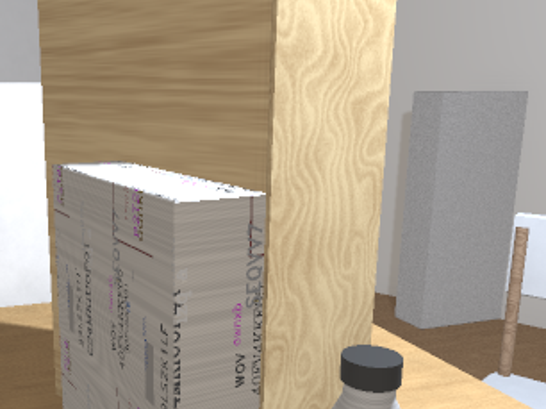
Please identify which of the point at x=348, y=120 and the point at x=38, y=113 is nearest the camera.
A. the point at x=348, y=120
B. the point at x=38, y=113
A
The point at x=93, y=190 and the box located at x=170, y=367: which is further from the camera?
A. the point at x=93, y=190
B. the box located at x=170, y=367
A
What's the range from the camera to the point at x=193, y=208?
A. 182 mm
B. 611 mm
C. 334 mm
C
